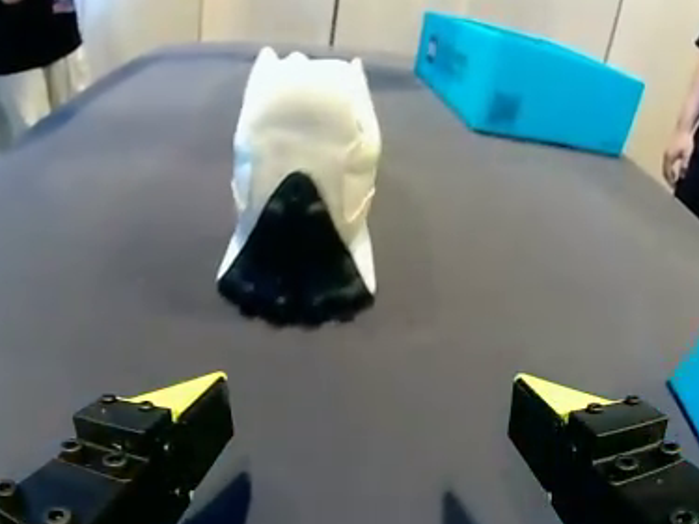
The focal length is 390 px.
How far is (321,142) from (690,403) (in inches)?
10.87

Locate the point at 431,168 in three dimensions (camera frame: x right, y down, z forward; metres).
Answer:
(0.084, -0.095, 0.389)

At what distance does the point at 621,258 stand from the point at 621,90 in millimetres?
352

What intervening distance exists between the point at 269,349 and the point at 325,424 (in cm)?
5.1

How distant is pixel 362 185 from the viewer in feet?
0.645

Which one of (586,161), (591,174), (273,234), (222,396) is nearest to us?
(222,396)

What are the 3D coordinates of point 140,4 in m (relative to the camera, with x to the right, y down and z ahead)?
(-1.141, -1.334, 1.537)

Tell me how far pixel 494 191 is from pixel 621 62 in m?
1.957

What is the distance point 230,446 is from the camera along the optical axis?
6.14 inches

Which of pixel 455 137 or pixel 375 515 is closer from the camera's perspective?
pixel 375 515

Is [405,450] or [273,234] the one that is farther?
[273,234]

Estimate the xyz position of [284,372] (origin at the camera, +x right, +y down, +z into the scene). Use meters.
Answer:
(-0.033, 0.056, 0.192)

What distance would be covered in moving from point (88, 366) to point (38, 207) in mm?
197

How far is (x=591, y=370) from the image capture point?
0.672ft

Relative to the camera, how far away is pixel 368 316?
227mm

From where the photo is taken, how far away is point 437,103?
585 millimetres

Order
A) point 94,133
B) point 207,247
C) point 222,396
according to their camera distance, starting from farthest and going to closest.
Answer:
point 94,133 → point 207,247 → point 222,396

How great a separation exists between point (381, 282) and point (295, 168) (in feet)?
0.348

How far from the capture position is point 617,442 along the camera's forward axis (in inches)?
2.49

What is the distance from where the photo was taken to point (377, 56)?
863 mm

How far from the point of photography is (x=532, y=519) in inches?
5.35

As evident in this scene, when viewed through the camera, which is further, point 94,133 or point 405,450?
point 94,133

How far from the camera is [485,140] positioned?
0.480 metres
